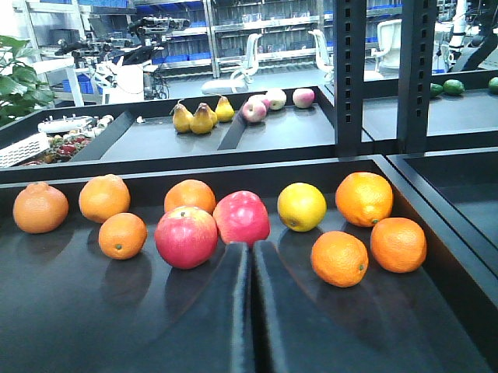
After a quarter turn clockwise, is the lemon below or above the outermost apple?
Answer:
below
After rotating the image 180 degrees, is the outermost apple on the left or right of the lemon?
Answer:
right
